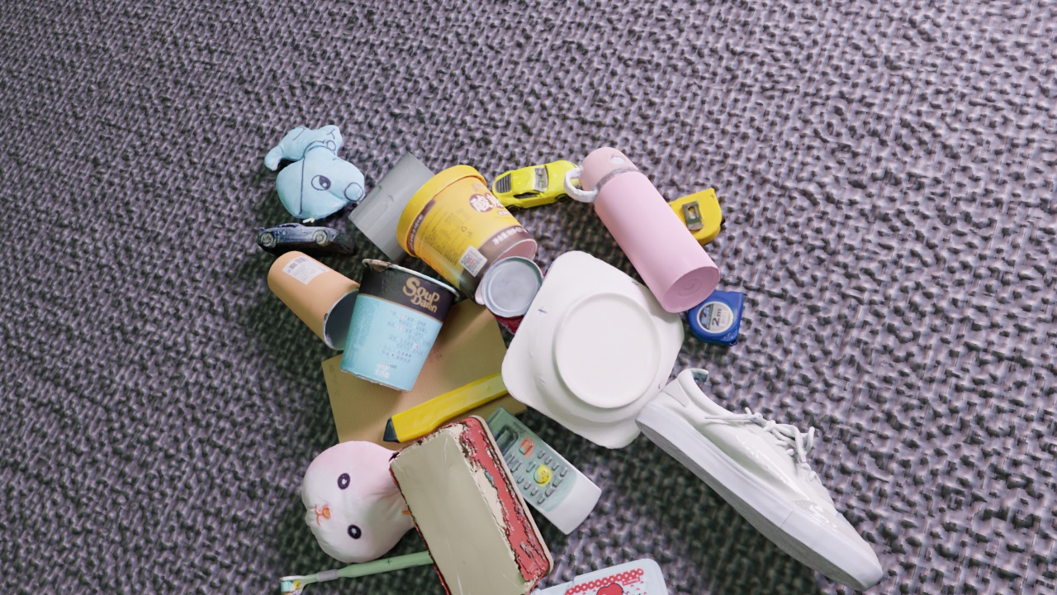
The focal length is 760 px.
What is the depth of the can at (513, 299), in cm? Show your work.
Edges: (535, 263), (500, 324)
Real size parallel to the image plane: about 7.4 cm
Size in pixels = sqrt((535 - 500)^2 + (324 - 263)^2) = 70 px
Depth = focal length * real size / size in pixels = 760 * 7.4 / 70 = 80.3 cm
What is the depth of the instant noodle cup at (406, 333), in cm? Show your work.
Edges: (410, 269), (372, 383)
Real size parallel to the image plane: about 12.7 cm
Size in pixels = sqrt((410 - 372)^2 + (383 - 269)^2) = 120 px
Depth = focal length * real size / size in pixels = 760 * 12.7 / 120 = 80.4 cm
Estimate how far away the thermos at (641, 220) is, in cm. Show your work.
Edges: (585, 157), (704, 300)
Real size parallel to the image plane: about 19.2 cm
Size in pixels = sqrt((704 - 585)^2 + (300 - 157)^2) = 186 px
Depth = focal length * real size / size in pixels = 760 * 19.2 / 186 = 78.5 cm
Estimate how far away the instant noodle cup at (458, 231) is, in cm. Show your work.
Edges: (455, 165), (532, 259)
Real size parallel to the image plane: about 13.2 cm
Size in pixels = sqrt((532 - 455)^2 + (259 - 165)^2) = 122 px
Depth = focal length * real size / size in pixels = 760 * 13.2 / 122 = 82.2 cm
